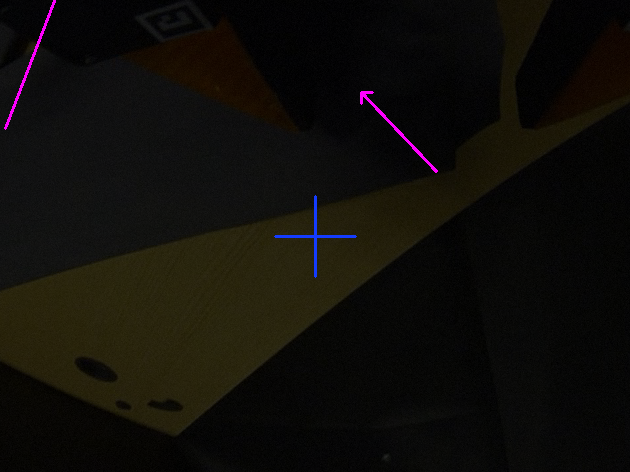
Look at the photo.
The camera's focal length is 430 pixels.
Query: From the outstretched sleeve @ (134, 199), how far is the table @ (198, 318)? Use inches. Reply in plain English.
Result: Straight line: 5.1 in.
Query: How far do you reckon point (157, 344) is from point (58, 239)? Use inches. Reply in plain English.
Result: It comes to 5.8 in.
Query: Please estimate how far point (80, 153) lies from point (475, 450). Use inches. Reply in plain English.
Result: About 21.2 in.
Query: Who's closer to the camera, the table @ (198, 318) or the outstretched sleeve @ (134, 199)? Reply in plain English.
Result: The outstretched sleeve sits closer.
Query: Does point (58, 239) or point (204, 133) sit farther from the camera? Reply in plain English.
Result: Point (58, 239) is more distant.
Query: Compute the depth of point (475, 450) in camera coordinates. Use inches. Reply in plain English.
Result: Maybe 17.3 in.
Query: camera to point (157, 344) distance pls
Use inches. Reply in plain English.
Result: 14.3 in, roughly.
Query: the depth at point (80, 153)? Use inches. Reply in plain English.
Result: It's about 8.8 in away.
